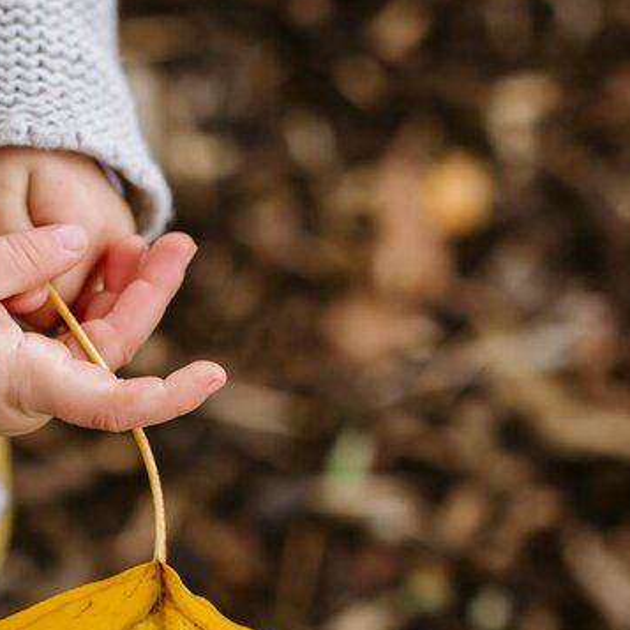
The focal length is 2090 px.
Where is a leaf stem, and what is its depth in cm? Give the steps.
Location: (138, 433)
Endpoints: (50, 285), (166, 560)
Size in the image = sqrt((166 - 50)^2 + (560 - 285)^2) = 298 px
Physical size ≈ 9.5 cm
Distance from the camera = focal length * physical size / size in the image = 2090 * 9.5 / 298 = 66.6 cm
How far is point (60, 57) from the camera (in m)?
0.712
